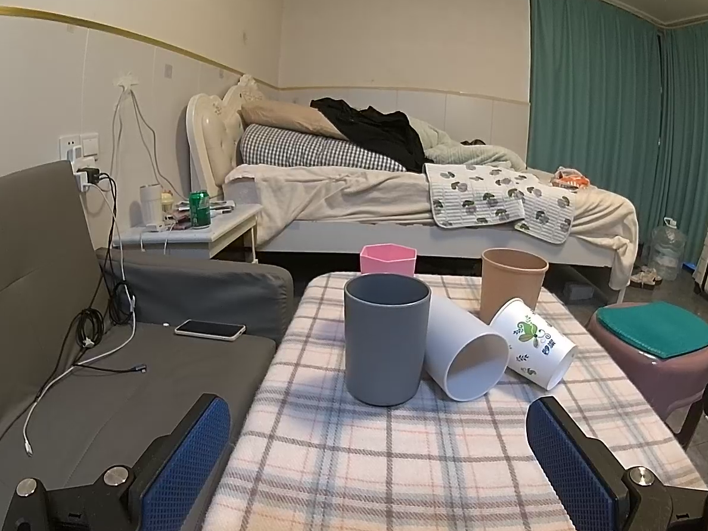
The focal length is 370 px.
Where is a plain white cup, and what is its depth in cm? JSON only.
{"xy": [457, 337], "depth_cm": 30.3}
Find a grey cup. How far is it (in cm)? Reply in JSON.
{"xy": [385, 307], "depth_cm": 26.6}
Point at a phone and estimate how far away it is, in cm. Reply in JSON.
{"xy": [223, 332], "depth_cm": 77.0}
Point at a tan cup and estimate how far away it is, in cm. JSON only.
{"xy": [511, 272], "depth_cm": 40.8}
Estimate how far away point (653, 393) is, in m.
0.455
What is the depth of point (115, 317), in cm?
76.1
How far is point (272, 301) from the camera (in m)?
0.791
